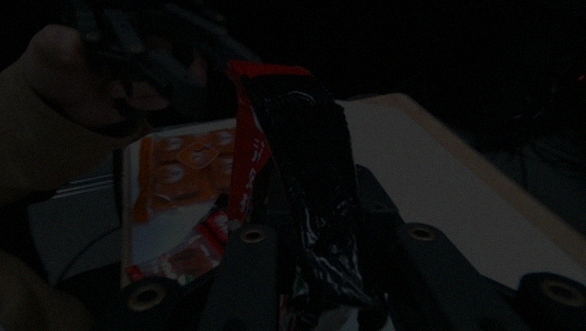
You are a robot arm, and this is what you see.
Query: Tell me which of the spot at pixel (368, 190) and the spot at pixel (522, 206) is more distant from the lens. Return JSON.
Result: {"answer": "spot at pixel (522, 206)"}
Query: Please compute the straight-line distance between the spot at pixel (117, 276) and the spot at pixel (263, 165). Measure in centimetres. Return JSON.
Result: {"answer_cm": 39.6}
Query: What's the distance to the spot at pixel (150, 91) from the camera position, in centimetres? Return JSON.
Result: {"answer_cm": 23.2}
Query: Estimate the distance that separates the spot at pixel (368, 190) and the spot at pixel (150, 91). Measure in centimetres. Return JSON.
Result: {"answer_cm": 20.5}
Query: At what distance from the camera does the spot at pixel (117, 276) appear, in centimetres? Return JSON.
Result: {"answer_cm": 42.8}
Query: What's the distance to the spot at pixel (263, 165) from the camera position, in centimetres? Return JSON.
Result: {"answer_cm": 15.3}
